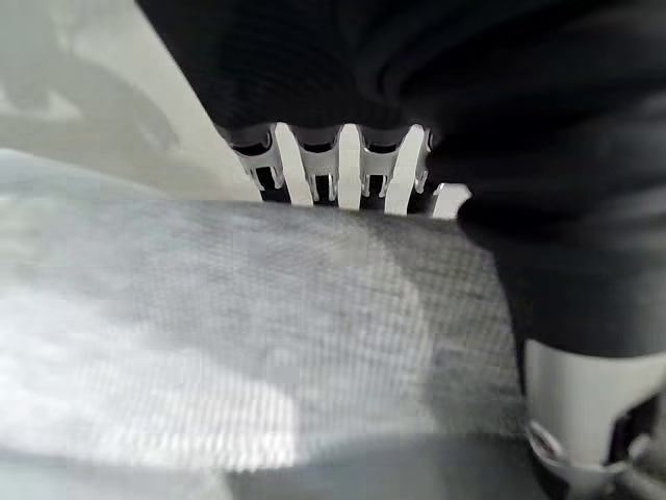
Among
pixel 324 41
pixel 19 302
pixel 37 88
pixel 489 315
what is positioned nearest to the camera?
pixel 324 41

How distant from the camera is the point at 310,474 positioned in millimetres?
93

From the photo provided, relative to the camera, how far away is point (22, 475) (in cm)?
10.5

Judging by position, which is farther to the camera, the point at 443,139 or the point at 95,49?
the point at 95,49

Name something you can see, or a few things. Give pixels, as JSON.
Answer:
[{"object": "cloth", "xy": [239, 313]}]

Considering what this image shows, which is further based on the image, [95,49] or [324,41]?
[95,49]

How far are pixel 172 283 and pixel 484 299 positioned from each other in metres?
0.106

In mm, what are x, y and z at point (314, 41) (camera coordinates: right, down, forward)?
(-5, -43, 61)

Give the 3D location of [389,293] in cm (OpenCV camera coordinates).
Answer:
(1.6, 0.8, 10.3)

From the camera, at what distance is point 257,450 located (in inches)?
3.87

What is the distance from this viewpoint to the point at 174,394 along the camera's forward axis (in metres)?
0.107

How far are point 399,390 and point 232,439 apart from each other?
0.053 meters

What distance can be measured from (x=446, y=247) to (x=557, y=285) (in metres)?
0.049

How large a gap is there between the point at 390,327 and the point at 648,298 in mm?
62

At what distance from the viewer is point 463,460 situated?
0.085m

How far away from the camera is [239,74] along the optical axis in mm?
72

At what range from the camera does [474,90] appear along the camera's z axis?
0.163 ft

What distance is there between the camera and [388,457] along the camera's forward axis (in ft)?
0.296
